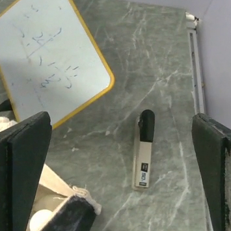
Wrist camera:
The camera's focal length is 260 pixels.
how far to the black cap at (146, 125) from the fingertips
Roughly is fine.
Answer:
14 inches
